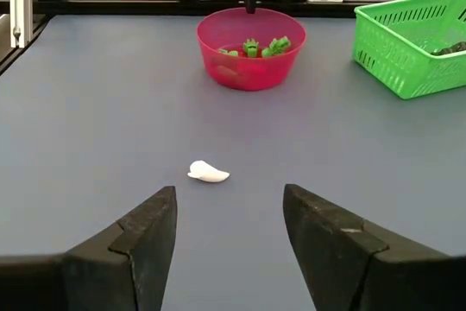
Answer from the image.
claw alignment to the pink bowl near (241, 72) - 0.029 meters to the right; 0.033 meters up.
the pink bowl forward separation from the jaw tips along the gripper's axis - 0.201 meters.
